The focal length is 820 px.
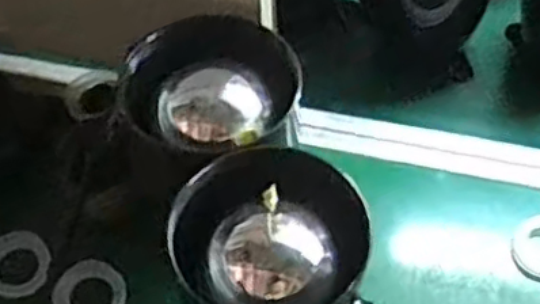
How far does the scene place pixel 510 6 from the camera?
0.842m

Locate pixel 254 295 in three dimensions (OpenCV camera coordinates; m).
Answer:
(-0.010, 0.095, 0.544)

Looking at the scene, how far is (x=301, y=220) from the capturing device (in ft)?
1.833

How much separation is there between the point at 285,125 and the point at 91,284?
0.228 metres

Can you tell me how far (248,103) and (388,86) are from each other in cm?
30.8

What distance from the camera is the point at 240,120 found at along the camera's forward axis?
2.031 ft

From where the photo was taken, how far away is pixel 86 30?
0.781 m

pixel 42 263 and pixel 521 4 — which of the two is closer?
pixel 42 263

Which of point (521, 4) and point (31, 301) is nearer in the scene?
point (31, 301)

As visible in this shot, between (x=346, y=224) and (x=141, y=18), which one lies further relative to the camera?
(x=141, y=18)

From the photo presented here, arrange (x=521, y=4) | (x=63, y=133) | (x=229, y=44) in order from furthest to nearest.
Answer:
(x=521, y=4)
(x=63, y=133)
(x=229, y=44)

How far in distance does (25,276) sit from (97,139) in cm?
13.3

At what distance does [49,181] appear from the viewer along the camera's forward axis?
74.1 centimetres

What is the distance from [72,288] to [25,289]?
0.042 metres

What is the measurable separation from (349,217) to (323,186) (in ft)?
0.092

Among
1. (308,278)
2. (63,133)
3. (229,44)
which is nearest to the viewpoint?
(308,278)

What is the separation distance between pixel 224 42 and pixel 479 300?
31.0 cm

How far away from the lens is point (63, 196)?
0.737 meters

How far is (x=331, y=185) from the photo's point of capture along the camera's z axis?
55.2cm

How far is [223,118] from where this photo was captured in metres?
0.623

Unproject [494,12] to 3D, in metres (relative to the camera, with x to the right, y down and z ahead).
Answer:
(0.232, -0.144, 0.847)

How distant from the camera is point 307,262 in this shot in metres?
0.546

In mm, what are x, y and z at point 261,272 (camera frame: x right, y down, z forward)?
(-6, 80, 548)
